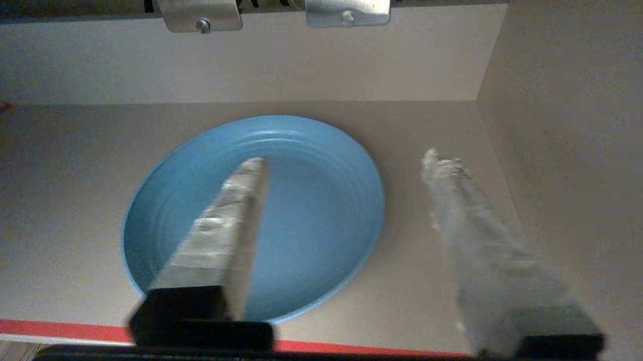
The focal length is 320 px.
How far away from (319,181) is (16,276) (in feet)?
0.852

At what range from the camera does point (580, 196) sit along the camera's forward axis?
0.580ft

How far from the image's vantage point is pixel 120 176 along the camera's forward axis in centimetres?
32.3

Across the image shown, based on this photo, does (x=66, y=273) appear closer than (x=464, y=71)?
Yes

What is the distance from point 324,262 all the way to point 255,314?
6.0 centimetres

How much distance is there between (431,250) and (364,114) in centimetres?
17.4

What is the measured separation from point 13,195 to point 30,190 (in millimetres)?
16

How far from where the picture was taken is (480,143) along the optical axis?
1.018ft

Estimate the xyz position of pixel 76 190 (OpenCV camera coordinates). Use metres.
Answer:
(-0.245, 0.008, 0.315)

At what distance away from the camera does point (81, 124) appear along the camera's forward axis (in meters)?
0.388

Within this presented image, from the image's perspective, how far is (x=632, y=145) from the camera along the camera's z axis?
0.144m

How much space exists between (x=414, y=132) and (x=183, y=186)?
0.231 m

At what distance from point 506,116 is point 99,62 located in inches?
17.17

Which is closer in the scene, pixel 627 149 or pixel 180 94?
pixel 627 149

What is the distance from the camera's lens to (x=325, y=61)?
34.1cm

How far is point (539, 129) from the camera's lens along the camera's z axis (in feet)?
0.734

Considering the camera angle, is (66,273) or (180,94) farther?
(180,94)

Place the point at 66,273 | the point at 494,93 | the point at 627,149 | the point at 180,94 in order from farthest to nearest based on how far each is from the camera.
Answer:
the point at 180,94 > the point at 494,93 > the point at 66,273 > the point at 627,149

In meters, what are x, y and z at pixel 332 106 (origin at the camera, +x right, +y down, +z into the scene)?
(0.011, -0.087, 0.367)

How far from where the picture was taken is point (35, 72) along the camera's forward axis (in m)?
0.387

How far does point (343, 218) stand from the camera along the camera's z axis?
0.865 ft

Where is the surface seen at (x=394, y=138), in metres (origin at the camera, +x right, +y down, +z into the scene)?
(0.072, -0.044, 0.325)

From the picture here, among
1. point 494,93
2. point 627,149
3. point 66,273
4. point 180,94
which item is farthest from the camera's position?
point 180,94
